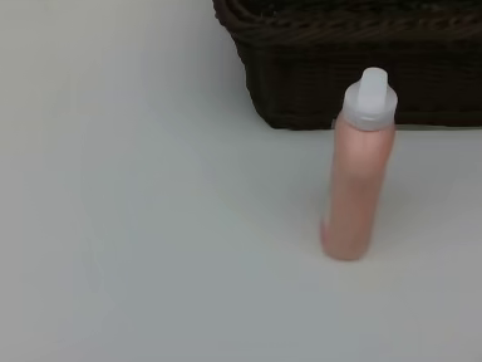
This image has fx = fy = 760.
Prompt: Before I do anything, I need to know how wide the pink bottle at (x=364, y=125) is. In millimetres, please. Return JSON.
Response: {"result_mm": 28}

